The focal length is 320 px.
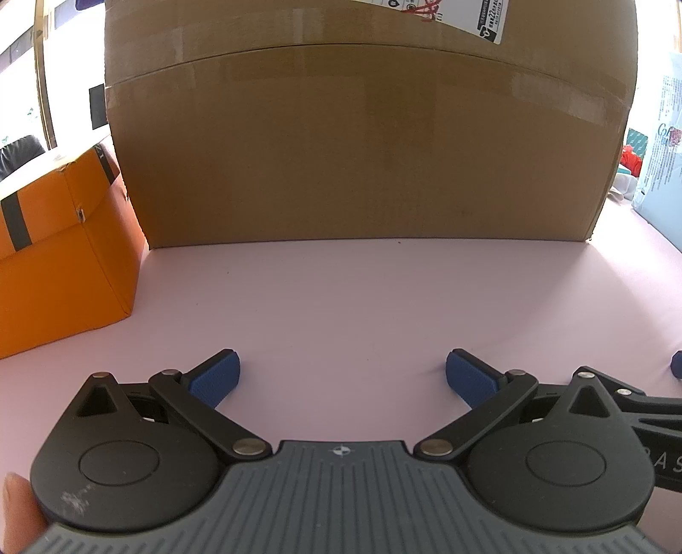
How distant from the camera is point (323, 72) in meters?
0.16

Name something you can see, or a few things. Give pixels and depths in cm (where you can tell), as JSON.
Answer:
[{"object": "pink table", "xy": [341, 298], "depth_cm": 19.5}, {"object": "orange box", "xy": [64, 255]}, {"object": "big cardboard box", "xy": [362, 148], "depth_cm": 19.8}]

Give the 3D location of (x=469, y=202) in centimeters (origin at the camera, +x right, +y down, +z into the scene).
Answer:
(9.7, -5.8, 22.6)

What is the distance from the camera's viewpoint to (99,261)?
0.490 ft

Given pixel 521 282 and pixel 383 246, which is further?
pixel 383 246

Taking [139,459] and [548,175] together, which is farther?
[548,175]

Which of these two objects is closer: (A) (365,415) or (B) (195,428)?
(B) (195,428)

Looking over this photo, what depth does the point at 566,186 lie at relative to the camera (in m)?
0.21

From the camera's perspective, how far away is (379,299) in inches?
7.66

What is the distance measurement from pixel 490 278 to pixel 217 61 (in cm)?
23.4

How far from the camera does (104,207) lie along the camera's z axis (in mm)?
165

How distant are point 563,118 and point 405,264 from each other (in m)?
0.17

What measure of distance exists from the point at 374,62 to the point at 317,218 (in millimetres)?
120

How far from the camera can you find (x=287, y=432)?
0.417 feet

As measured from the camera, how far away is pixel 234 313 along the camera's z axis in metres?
0.19

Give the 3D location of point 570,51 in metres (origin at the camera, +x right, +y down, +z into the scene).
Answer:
(0.163, -0.162, 0.138)

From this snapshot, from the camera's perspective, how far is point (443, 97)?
173 millimetres

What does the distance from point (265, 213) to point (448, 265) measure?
13.9cm
